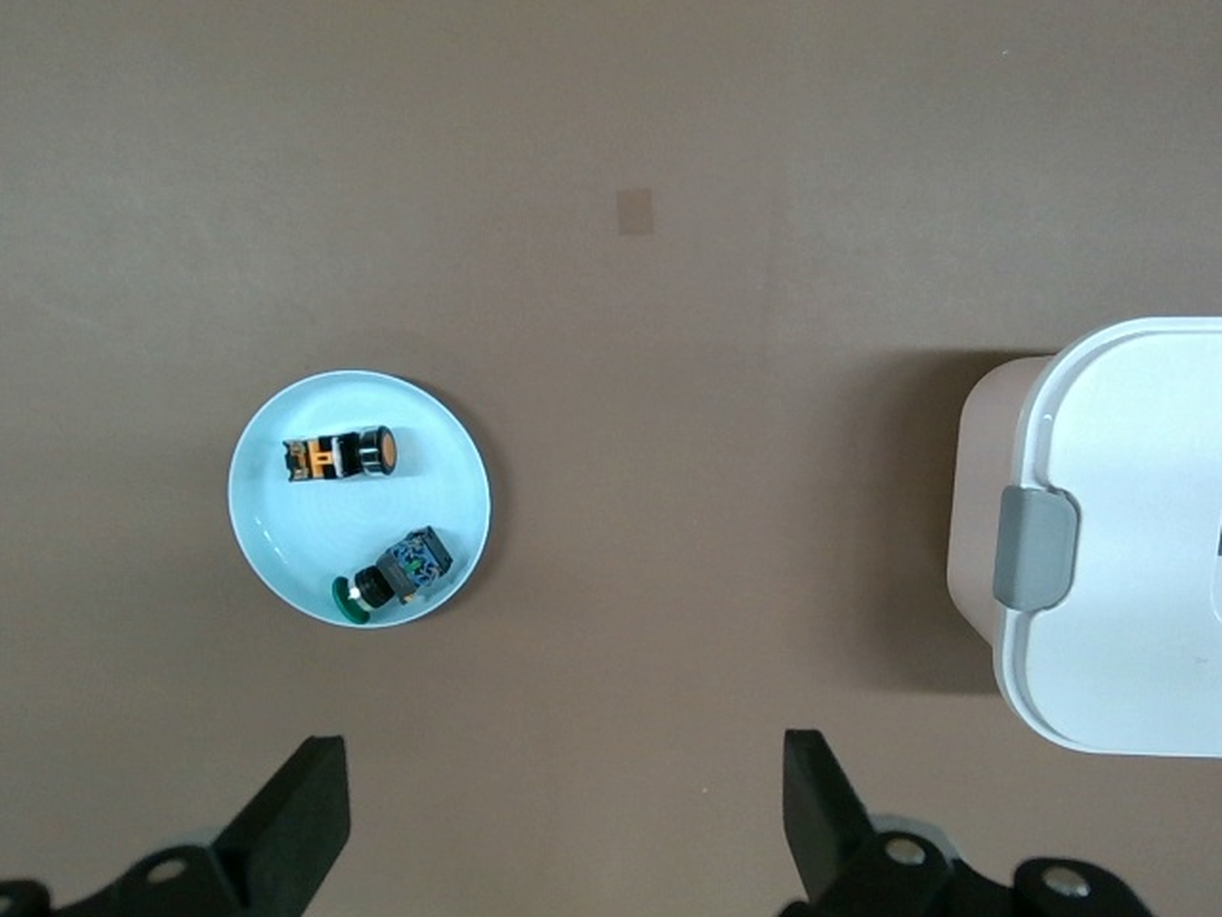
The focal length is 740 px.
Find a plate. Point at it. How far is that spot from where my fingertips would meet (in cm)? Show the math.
Where the fingertips would meet: at (570, 746), depth ≈ 16.4 cm
Plate: at (308, 533), depth ≈ 53.4 cm
Ahead = object depth − fingertip depth = 53.4 − 16.4 = 37.0 cm
Right of the fingertips ≈ -21.3 cm
Down from the fingertips ≈ -1.4 cm
Straight-line distance = √(ahead² + right² + down²) = √(37.0² + (-21.3)² + (-1.4)²) = 42.7 cm
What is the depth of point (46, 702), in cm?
56.1
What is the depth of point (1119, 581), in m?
0.380
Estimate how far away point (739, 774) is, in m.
0.565
